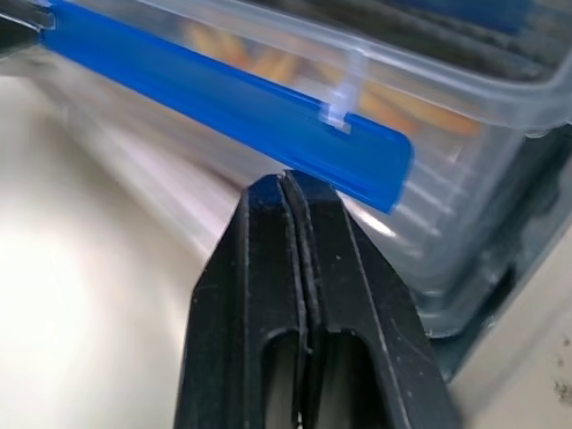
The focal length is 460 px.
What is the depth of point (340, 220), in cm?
7.2
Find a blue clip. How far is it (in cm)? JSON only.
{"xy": [228, 105], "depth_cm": 12.0}
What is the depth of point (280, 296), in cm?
6.1
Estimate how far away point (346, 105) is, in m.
0.104
